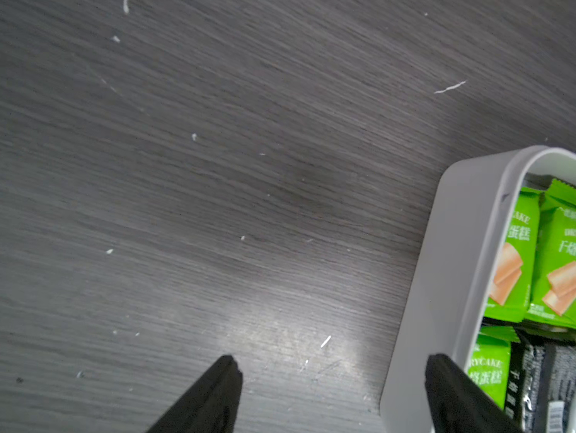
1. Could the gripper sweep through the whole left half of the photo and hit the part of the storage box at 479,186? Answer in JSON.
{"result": "no"}
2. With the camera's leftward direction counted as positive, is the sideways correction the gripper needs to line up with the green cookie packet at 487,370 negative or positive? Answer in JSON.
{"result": "negative"}
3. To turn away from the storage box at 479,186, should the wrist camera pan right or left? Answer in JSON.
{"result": "left"}
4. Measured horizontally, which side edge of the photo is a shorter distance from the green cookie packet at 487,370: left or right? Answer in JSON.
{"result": "right"}
